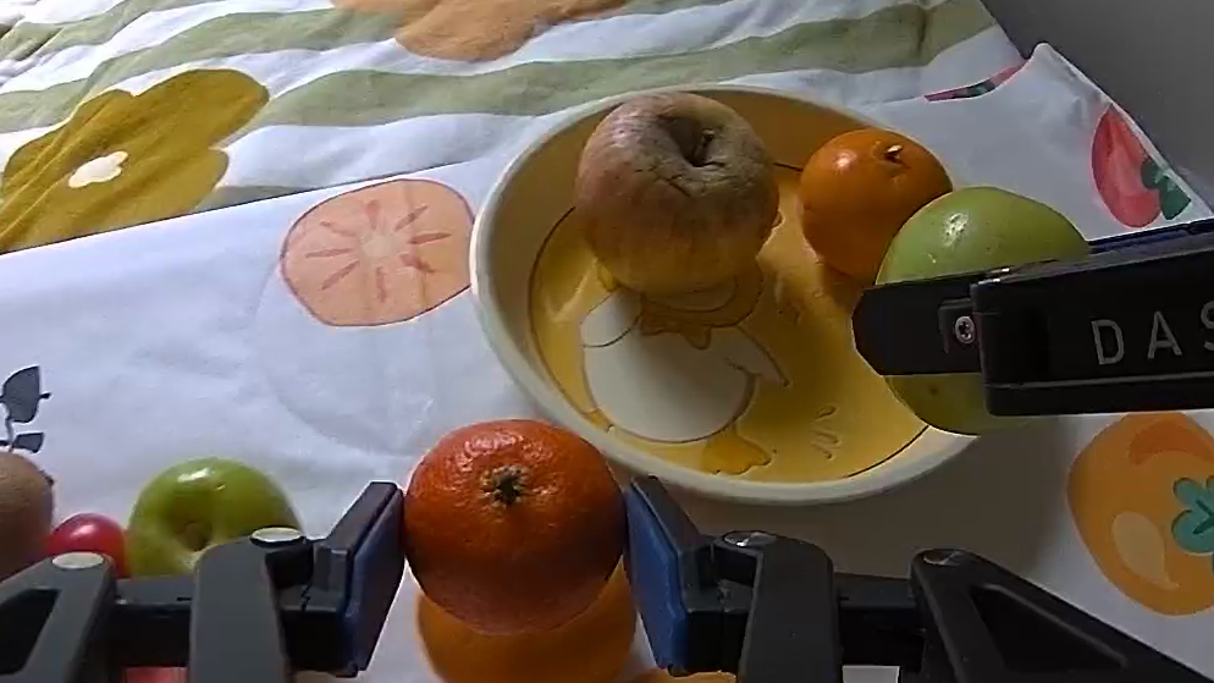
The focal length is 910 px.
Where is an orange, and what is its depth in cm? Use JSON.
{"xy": [514, 521], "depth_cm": 13.3}
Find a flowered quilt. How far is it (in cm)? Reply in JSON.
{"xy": [242, 25], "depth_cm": 81.2}
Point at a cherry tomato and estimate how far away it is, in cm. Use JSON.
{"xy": [87, 532], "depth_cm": 24.9}
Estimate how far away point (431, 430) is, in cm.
30.1
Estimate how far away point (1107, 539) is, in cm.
25.4
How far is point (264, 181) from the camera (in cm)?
64.3
